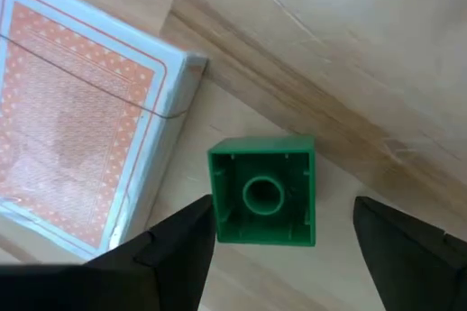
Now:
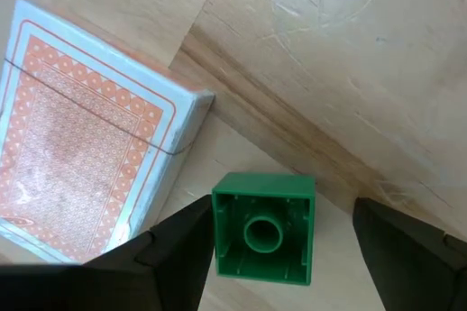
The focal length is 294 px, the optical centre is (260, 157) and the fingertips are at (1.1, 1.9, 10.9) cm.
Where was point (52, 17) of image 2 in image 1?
out of view
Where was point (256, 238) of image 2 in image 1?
[256, 200]
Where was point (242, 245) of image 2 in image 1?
[243, 208]
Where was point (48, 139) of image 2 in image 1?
[40, 111]
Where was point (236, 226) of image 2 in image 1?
[236, 191]
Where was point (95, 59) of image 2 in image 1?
[82, 23]
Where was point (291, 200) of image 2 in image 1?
[289, 155]
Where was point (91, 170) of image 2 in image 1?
[86, 141]
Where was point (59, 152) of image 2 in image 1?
[52, 125]
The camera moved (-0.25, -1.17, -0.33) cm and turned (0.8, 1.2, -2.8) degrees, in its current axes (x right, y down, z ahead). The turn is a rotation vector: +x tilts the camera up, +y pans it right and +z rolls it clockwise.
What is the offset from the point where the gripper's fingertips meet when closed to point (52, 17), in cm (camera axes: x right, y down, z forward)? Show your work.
Same point in image 1: out of view, so can't triangulate
Estimated depth: about 9.1 cm
Right of the camera = (x - centre x) * depth / focal length = (52 - 260) * 9.1 / 294 = -6.4 cm
Down from the camera = (y - centre y) * depth / focal length = (17 - 157) * 9.1 / 294 = -4.3 cm
Offset = (right, down, depth) - fingertips = (-6.4, -4.3, 9.1) - (1.1, 1.9, 10.9) = (-7.5, -6.2, -1.8) cm
Would the fingertips close on that exact spot? no
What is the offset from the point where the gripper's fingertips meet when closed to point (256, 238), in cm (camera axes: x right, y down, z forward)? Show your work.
Same point in image 1: (256, 200)
Lens distortion: small
With the camera's turn undone = (256, 200) rotated by (-0.8, -1.2, 2.8) degrees = (248, 204)
Parallax in y = 204 - 238 = -34 px
Pixels from centre = 204 - 157 = 47 px
Depth = (focal length * move down - pixels from centre * move ahead) / parallax = (294 * (-1.17) - 47 * (-0.33)) / (-34) = (-343.98 - (-15.51)) / (-34) = -328.47 / (-34) = 9.7 cm
Right of the camera = (x - centre x) * depth / focal length = (256 - 260) * 9.7 / 294 = -0.1 cm
Down from the camera = (y - centre y) * depth / focal length = (238 - 157) * 9.7 / 294 = 2.7 cm
Offset = (right, down, depth) - fingertips = (-0.1, 2.7, 9.7) - (1.1, 1.9, 10.9) = (-1.2, 0.8, -1.2) cm
Would the fingertips close on that exact spot? yes
